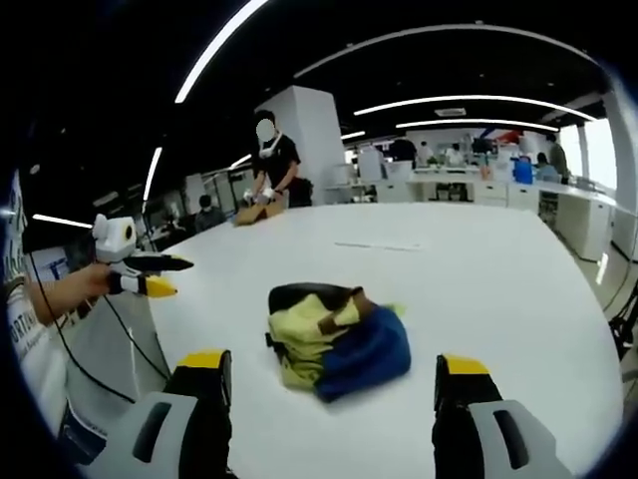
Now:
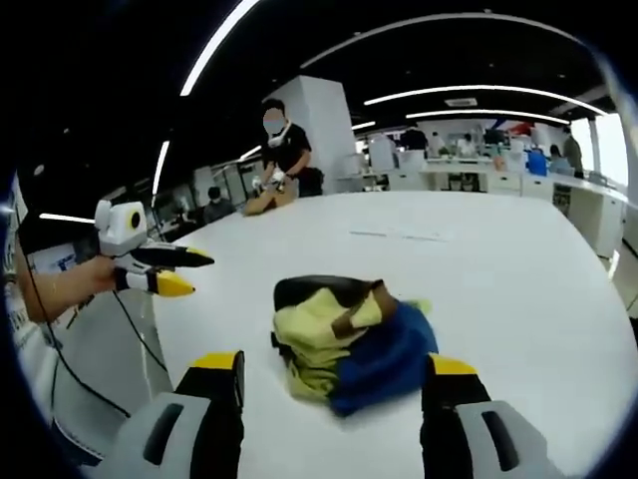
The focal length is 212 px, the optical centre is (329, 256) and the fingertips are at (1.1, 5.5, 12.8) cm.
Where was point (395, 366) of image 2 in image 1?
[372, 357]
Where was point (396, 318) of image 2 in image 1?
[372, 319]
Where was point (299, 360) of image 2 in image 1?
[291, 354]
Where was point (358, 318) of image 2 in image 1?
[340, 318]
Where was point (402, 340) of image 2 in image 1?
[378, 337]
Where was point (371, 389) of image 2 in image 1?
[352, 376]
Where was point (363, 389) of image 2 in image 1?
[345, 376]
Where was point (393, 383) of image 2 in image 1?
[371, 371]
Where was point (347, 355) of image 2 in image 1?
[331, 349]
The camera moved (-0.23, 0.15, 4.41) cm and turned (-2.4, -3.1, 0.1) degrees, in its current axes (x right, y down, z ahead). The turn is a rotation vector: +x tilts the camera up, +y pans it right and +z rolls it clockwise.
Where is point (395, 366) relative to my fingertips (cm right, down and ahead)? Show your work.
Same point in image 1: (372, 357)
Lens distortion: too large to triangulate
Depth by eye: about 17.1 cm
Right of the camera: about 6.1 cm
Down from the camera: about 10.2 cm
From the fingertips = (right, down, depth) - fingertips = (6.1, 10.2, 17.1) - (1.1, 5.5, 12.8) = (5.0, 4.7, 4.3) cm
Is that point where the fingertips would close? no
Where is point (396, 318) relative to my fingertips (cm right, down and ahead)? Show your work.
Same point in image 1: (372, 319)
Lens distortion: too large to triangulate
Depth by eye: about 21.4 cm
Right of the camera: about 7.2 cm
Down from the camera: about 6.7 cm
From the fingertips = (right, down, depth) - fingertips = (7.2, 6.7, 21.4) - (1.1, 5.5, 12.8) = (6.1, 1.2, 8.6) cm
Is that point where the fingertips would close? no
